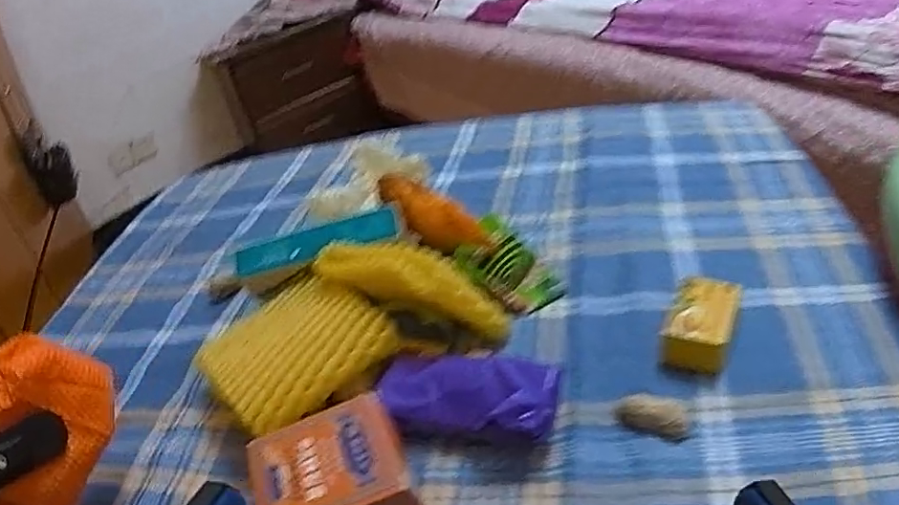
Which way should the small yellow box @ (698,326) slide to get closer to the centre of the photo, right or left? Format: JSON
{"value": "left"}
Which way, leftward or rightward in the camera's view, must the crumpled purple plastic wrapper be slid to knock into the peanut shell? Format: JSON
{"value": "rightward"}
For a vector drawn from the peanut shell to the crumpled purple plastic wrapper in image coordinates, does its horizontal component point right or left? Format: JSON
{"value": "left"}
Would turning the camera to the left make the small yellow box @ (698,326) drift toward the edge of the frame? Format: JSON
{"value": "yes"}
